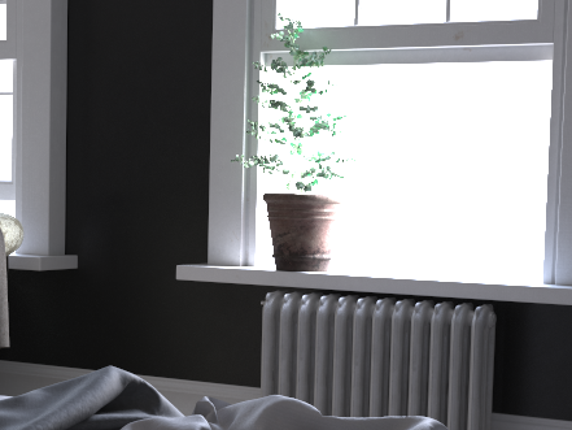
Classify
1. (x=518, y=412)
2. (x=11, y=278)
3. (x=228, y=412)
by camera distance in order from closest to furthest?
(x=228, y=412) < (x=518, y=412) < (x=11, y=278)

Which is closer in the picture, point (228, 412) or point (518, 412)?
point (228, 412)

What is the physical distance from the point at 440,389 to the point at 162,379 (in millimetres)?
1620

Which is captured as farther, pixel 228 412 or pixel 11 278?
pixel 11 278

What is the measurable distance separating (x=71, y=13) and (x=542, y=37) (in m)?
2.48

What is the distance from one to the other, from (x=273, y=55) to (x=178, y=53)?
21.8 inches

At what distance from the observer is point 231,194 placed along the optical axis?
5395 millimetres

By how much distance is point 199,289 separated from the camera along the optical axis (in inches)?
222

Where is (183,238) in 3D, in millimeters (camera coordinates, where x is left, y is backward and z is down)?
(501, -5676, 117)

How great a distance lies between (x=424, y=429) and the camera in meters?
2.16

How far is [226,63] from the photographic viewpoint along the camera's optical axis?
5409 mm

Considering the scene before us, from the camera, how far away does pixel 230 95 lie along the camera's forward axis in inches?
213

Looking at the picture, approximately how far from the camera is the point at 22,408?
2.48m

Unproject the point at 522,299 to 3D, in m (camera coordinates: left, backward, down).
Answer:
(-0.95, -4.60, 0.34)

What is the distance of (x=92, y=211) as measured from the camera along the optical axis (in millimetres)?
5923

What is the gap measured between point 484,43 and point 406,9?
1.31 ft

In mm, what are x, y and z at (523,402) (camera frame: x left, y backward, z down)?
(-1028, -4899, 807)

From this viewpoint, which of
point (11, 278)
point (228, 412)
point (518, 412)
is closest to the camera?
point (228, 412)

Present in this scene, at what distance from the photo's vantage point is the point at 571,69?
4.68 m

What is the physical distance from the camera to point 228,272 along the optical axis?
522 centimetres

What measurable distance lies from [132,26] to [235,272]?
4.69ft

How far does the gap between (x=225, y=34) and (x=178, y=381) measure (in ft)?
5.56
